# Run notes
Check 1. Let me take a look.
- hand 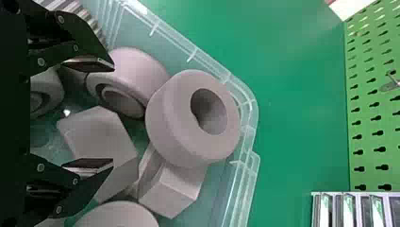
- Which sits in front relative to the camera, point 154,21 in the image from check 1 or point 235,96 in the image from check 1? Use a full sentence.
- Between point 154,21 in the image from check 1 and point 235,96 in the image from check 1, the one closer to the camera is point 154,21 in the image from check 1.
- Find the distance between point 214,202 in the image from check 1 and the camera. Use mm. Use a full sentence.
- Point 214,202 in the image from check 1 is at a depth of 204 millimetres.
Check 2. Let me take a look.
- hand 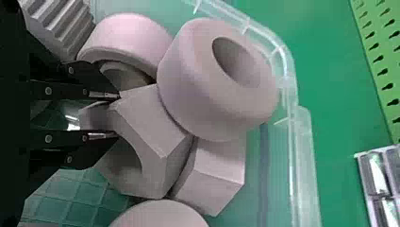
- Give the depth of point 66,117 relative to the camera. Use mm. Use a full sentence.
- Point 66,117 is at a depth of 220 millimetres.
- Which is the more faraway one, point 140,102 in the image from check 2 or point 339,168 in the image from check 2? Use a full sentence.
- Between point 339,168 in the image from check 2 and point 140,102 in the image from check 2, the one that lies farther from the camera is point 339,168 in the image from check 2.
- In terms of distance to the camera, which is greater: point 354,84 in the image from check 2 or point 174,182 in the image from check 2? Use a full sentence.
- Between point 354,84 in the image from check 2 and point 174,182 in the image from check 2, the one lying at greater depth is point 354,84 in the image from check 2.
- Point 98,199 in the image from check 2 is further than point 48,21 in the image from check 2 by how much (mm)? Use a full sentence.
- The camera's distance to point 98,199 in the image from check 2 is greater than its distance to point 48,21 in the image from check 2 by 46 millimetres.
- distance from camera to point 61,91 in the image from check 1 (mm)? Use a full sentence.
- The camera depth at point 61,91 in the image from check 1 is 217 millimetres.
